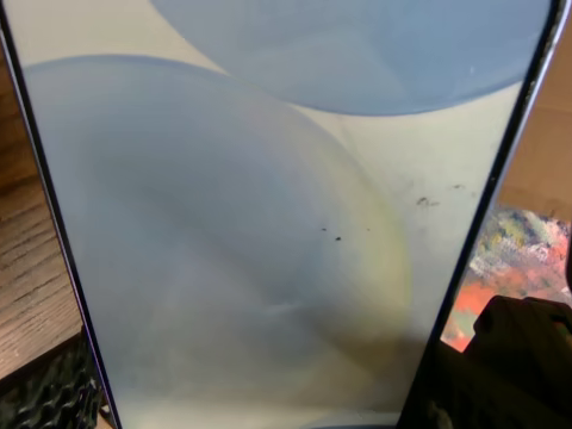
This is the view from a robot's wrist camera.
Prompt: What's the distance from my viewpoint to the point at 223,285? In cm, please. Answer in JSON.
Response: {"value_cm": 8.1}

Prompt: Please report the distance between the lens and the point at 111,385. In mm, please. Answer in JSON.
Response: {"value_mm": 93}

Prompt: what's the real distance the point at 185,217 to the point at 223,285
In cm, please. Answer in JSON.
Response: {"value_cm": 1.7}

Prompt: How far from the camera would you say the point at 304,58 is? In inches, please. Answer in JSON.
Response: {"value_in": 2.4}

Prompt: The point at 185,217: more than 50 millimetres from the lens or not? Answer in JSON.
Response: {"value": true}

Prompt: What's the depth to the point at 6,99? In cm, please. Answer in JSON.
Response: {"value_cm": 10.7}

